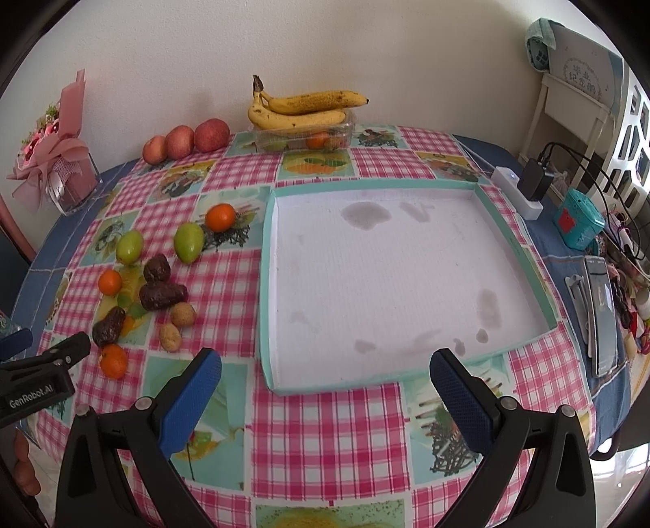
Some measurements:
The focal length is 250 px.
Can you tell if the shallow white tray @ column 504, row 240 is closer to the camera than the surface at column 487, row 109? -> Yes.
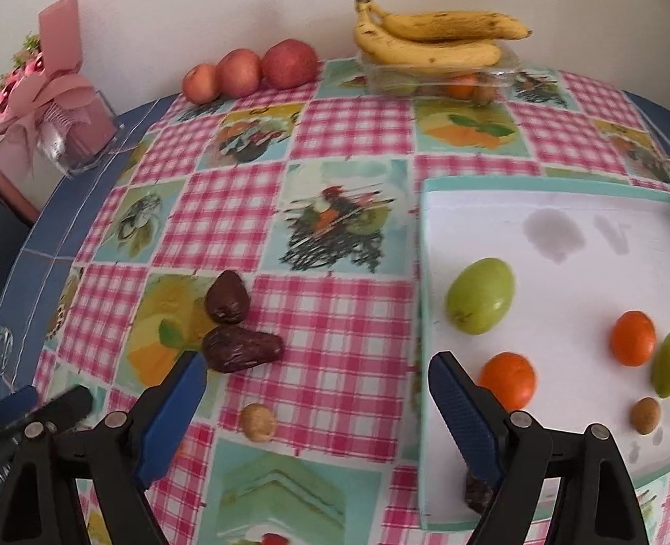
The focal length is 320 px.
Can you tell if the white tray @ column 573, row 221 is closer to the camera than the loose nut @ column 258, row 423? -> No.
